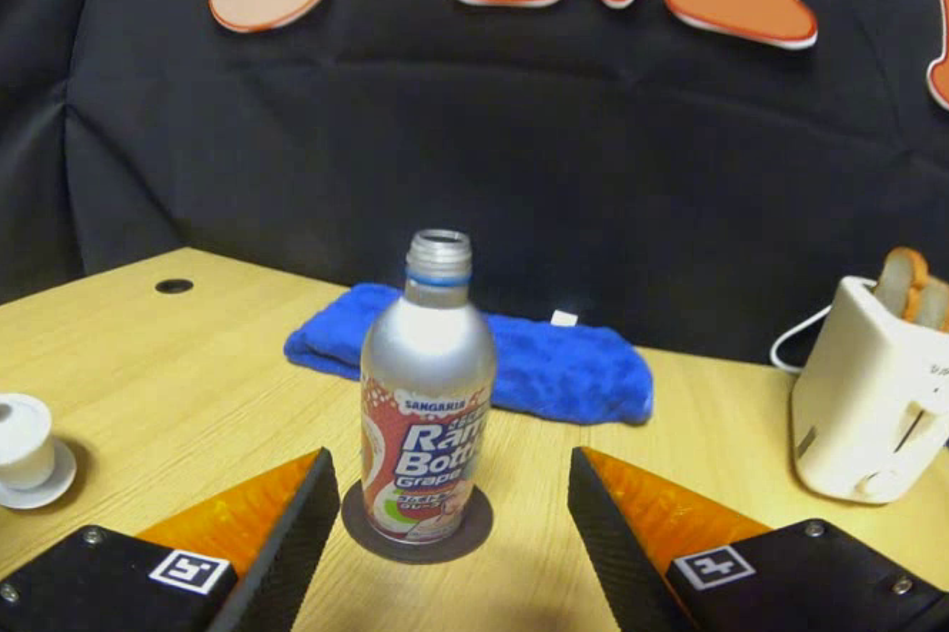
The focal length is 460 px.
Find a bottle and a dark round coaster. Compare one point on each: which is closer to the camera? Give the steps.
Bottle: at (425, 354), depth ≈ 16.6 cm
Dark round coaster: at (445, 549), depth ≈ 21.5 cm
Depths: 16.6 < 21.5
Answer: bottle
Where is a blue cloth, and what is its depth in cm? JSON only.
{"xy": [572, 375], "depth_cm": 37.7}
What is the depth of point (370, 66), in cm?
44.0
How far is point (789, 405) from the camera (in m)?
0.350
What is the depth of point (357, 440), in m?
0.304
